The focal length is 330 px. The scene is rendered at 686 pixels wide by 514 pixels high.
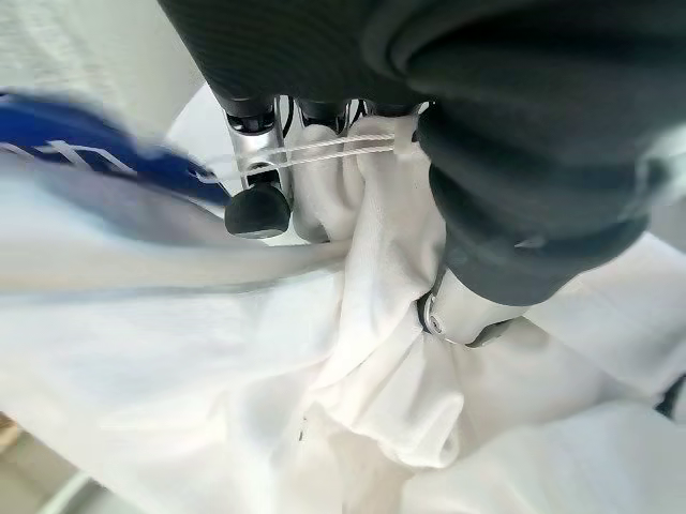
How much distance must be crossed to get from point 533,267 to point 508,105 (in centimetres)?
3.2

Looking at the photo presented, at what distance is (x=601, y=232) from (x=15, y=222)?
0.512 feet

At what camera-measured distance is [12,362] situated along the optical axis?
0.344ft

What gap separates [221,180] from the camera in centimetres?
12.0

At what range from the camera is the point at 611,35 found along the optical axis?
0.109 ft

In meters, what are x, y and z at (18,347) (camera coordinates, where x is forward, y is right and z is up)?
(0.104, -0.105, -0.023)

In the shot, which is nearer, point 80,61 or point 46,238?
point 46,238

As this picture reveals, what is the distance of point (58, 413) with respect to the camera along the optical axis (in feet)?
0.370

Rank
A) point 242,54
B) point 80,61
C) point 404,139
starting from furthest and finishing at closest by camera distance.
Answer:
point 80,61
point 404,139
point 242,54

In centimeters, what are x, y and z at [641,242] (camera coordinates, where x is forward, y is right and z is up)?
(10.1, 8.9, 1.0)

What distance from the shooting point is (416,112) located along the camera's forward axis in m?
0.088

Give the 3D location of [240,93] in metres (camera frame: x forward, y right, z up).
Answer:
(0.068, -0.023, 0.037)

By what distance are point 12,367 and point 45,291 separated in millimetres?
29

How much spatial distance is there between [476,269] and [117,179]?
126mm

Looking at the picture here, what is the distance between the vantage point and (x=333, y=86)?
0.061 meters

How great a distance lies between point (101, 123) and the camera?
133 millimetres

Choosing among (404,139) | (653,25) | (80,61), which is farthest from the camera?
(80,61)

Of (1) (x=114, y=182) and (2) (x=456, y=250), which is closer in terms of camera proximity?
(2) (x=456, y=250)

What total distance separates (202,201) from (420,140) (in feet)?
0.323

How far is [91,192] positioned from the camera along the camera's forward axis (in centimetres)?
11.4

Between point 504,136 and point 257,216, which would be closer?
point 504,136

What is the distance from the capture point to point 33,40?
59.8 centimetres

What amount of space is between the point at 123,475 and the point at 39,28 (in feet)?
2.809
